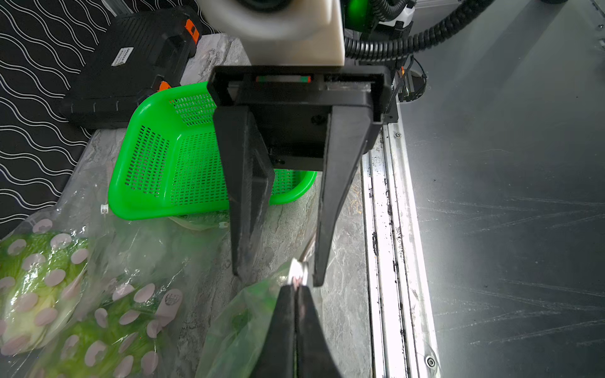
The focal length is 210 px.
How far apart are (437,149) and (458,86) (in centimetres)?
16.2

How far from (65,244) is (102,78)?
0.400 m

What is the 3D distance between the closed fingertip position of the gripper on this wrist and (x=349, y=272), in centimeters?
29.1

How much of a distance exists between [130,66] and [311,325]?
722 mm

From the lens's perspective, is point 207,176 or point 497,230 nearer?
point 497,230

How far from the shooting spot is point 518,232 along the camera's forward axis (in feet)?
1.110

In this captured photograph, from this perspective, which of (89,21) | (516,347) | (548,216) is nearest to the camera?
(516,347)

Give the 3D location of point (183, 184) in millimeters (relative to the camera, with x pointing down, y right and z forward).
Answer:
(11, -257, 474)

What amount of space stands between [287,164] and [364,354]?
12.38 inches

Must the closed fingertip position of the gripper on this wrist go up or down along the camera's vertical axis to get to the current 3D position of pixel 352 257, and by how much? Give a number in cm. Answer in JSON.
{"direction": "down", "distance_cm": 7.7}

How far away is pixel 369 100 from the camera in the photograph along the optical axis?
0.354 ft

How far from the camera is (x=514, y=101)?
16.80 inches

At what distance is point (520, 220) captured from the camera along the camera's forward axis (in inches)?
13.57

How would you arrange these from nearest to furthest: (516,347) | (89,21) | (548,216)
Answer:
1. (516,347)
2. (548,216)
3. (89,21)

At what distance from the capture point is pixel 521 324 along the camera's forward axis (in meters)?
0.296

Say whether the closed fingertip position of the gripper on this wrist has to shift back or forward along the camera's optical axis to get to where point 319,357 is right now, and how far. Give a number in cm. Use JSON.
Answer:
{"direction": "back", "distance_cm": 3.7}

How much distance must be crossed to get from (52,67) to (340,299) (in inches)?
33.21

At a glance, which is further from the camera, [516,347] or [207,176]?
[207,176]

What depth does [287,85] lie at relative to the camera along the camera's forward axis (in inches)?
4.39

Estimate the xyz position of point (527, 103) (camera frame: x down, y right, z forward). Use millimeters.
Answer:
(-140, 458, 421)

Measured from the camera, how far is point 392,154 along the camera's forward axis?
422mm

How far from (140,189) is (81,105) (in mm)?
305

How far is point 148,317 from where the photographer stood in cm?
30.0

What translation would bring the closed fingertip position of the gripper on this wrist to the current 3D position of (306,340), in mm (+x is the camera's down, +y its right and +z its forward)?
(-4, 2, -31)

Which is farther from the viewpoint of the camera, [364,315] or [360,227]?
[360,227]

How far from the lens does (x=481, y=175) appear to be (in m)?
0.381

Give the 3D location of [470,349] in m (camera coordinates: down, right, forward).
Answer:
(0.223, 0.240, 0.295)
